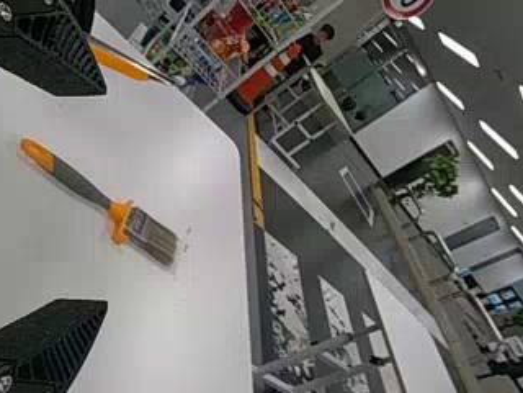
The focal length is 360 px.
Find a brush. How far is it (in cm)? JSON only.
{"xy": [139, 231], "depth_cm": 44.8}
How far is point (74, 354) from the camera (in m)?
0.15
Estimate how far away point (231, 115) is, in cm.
332.8
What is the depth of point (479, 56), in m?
5.17
